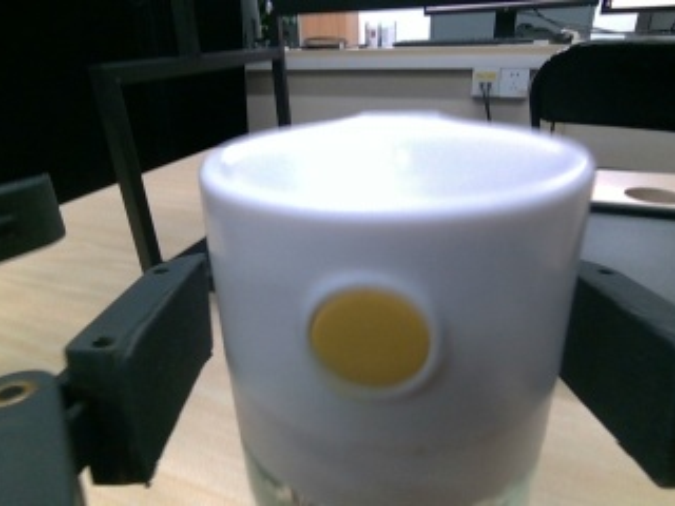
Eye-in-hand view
Q1. Pixel <420, 106> vs pixel <74, 32>: is the first one nearer the camera?
A1. Nope

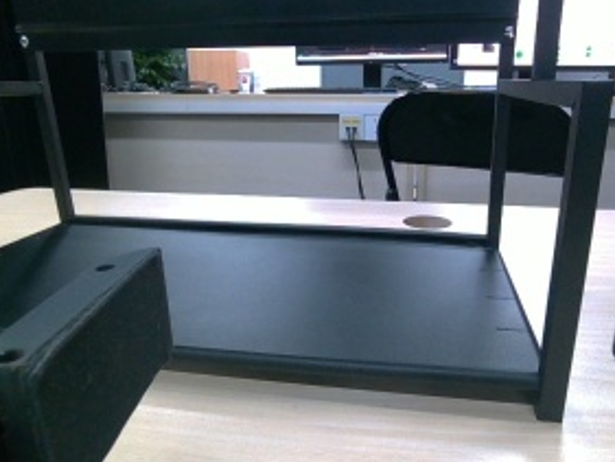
Q2. Pixel <467, 366> vs pixel <460, 14>: is the first one nearer the camera?
A2. Yep

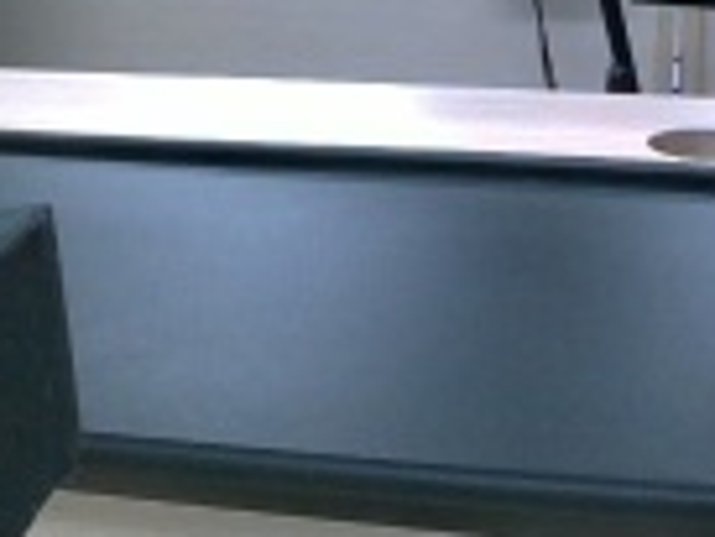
Q3. Pixel <242, 362> vs pixel <409, 471>: is the first one nearer the camera?
A3. Nope

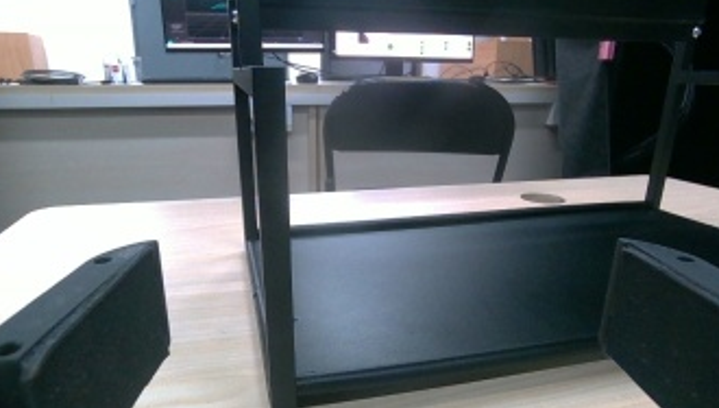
Q4. Pixel <66, 247> vs pixel <652, 68>: is the first one nearer the camera?
A4. Yep

